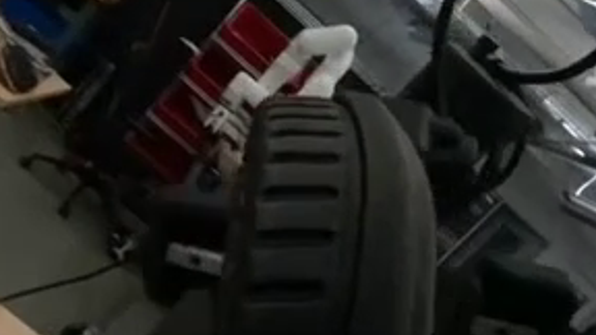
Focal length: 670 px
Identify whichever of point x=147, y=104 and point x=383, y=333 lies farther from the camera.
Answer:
point x=147, y=104
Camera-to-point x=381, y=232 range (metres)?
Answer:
0.07
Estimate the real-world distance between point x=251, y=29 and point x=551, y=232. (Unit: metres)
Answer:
2.83
